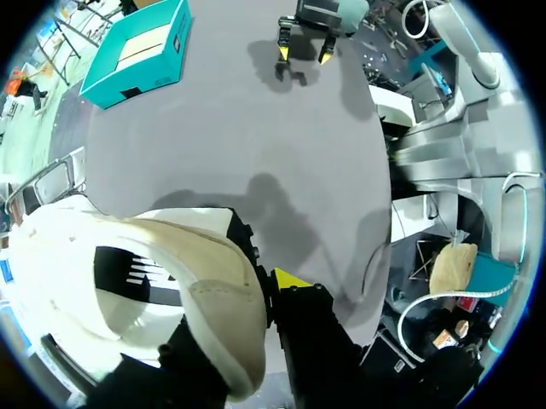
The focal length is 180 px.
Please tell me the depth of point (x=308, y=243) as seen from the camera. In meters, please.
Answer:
0.45 meters
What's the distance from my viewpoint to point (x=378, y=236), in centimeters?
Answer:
48 centimeters
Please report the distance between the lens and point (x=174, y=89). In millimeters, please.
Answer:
385 millimeters
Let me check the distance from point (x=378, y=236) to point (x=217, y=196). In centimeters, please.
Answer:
48 centimeters
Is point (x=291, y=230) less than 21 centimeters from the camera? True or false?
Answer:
false
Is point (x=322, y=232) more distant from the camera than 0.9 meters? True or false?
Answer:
false
